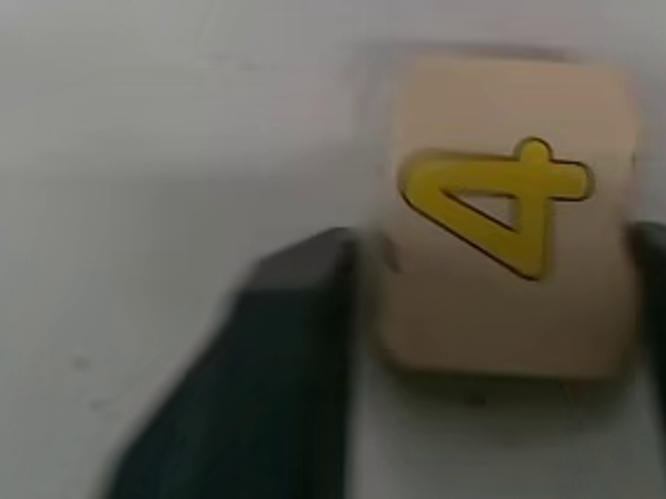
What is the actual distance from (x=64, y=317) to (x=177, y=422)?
43 mm

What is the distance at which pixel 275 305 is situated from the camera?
81mm

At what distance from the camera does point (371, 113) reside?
0.112 metres

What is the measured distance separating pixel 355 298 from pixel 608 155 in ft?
0.104

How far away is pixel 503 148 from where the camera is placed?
0.098 metres

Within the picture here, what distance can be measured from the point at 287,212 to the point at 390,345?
2.2 cm

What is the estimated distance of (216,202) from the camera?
0.365 ft

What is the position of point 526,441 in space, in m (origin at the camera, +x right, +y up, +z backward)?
(0.021, -0.021, -0.101)

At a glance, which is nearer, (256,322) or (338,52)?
(256,322)

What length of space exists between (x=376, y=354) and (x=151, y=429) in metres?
0.038

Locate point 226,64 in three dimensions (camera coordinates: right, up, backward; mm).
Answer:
(-13, 23, -114)

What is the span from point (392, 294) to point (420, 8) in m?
0.039

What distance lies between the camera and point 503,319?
0.096 metres

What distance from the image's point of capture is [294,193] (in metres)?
0.111

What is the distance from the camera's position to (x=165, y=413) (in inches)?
2.85

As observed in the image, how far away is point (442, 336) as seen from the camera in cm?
9.8

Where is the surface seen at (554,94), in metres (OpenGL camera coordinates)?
(0.024, 0.017, -0.098)

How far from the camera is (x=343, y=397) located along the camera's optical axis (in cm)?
9.0

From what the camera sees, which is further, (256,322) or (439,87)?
(439,87)

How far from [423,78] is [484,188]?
0.047 ft
